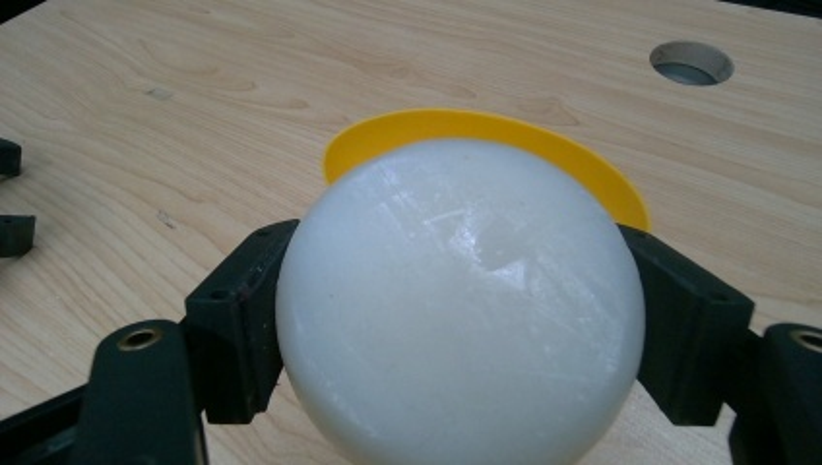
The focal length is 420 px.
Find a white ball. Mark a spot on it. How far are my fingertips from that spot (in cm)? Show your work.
Where the fingertips would meet: pixel (443, 264), depth ≈ 11.2 cm
White ball: pixel (460, 309), depth ≈ 6.8 cm
Forward = object depth - fingertip depth = 6.8 - 11.2 = -4.4 cm
Right of the fingertips ≈ -0.1 cm
Down from the fingertips ≈ 0.4 cm
Total distance = √(forward² + right² + down²) = √((-4.4)² + (-0.1)² + 0.4²) = 4.4 cm
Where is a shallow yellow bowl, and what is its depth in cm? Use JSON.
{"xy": [384, 132], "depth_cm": 19.0}
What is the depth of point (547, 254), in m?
0.072
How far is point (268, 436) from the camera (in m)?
0.167
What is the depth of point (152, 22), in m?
0.371
